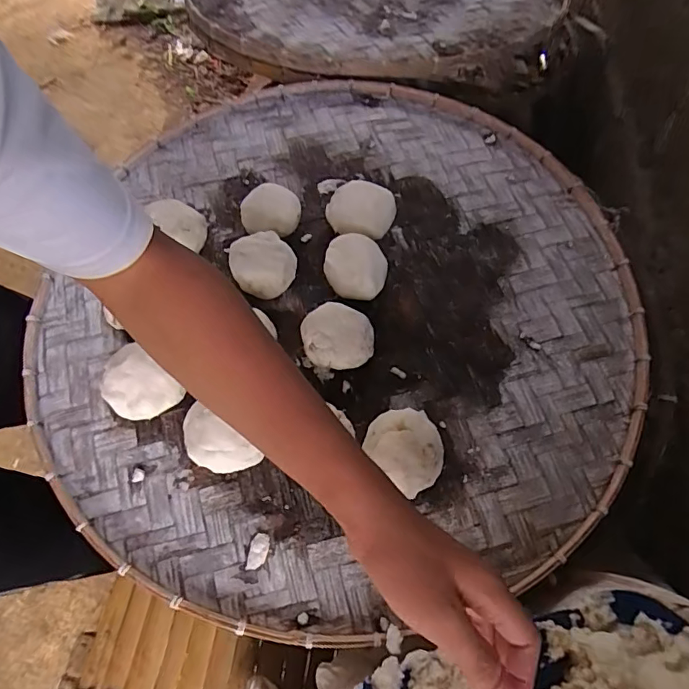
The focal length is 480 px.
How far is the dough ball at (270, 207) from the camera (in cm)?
63.4
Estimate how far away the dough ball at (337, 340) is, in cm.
54.7
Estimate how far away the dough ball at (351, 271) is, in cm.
58.2
